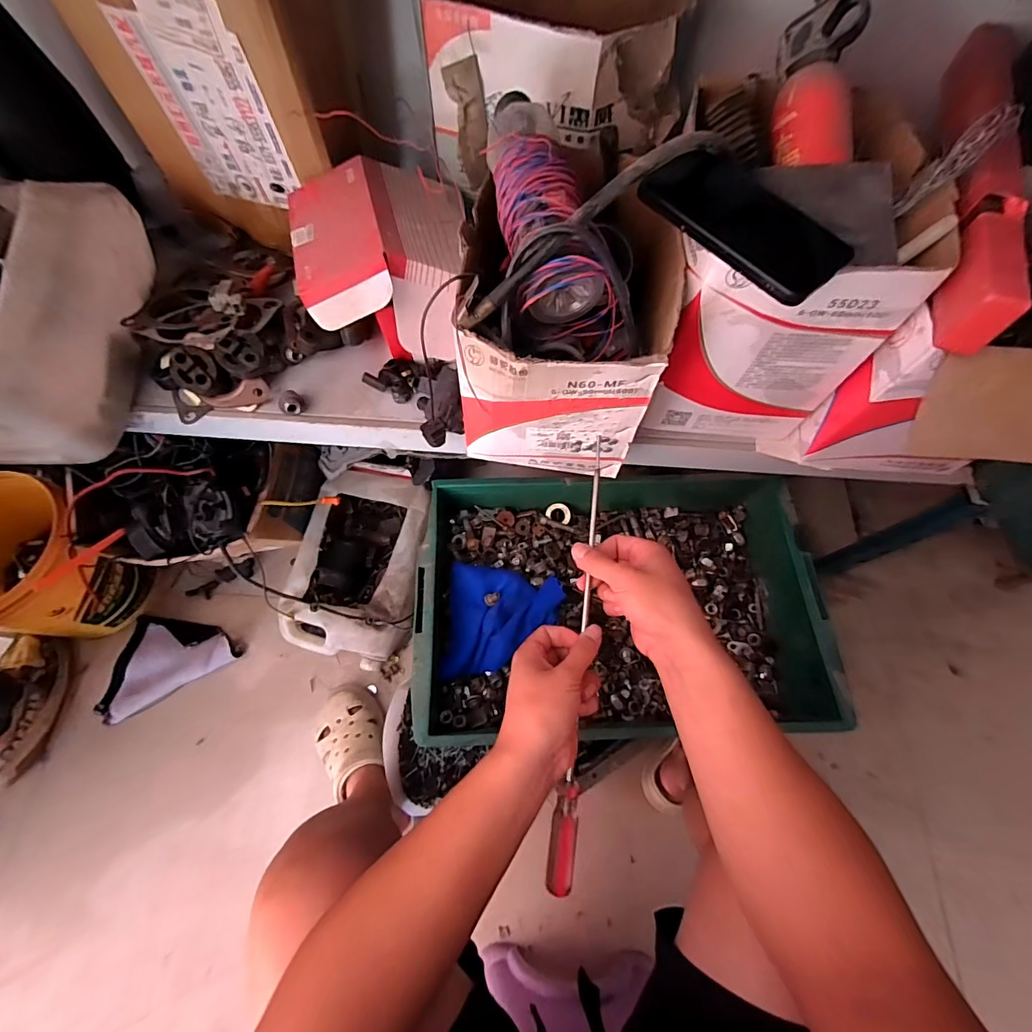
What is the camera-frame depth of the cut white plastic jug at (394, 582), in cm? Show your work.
Edge pixels: (388, 473), (325, 656)
Real size parallel to the image plane ≈ 37.5 cm
Size in pixels = √((388 - 325)² + (656 - 473)²) = 194 px
Focal length ≈ 450 px
Distance from the camera = focal length × real size / size in pixels = 450 × 37.5 / 194 = 87.0 cm
